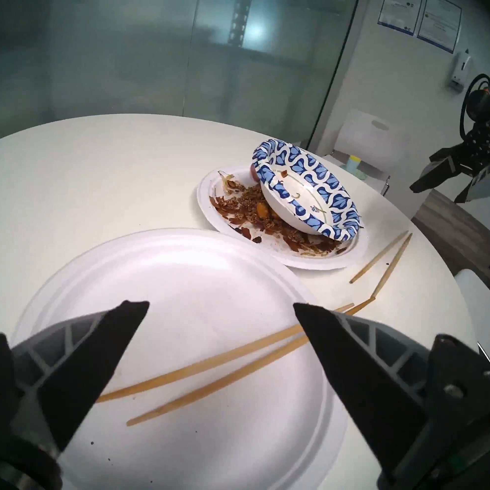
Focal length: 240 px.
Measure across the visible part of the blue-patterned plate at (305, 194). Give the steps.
True size ≈ 16.5 cm
Opposite edges: (257, 148), (350, 238)
Apparent size = √((350 − 257)² + (238 − 148)²) = 129 px
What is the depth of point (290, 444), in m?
0.145
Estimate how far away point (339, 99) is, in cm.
160.4
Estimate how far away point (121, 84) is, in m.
0.673
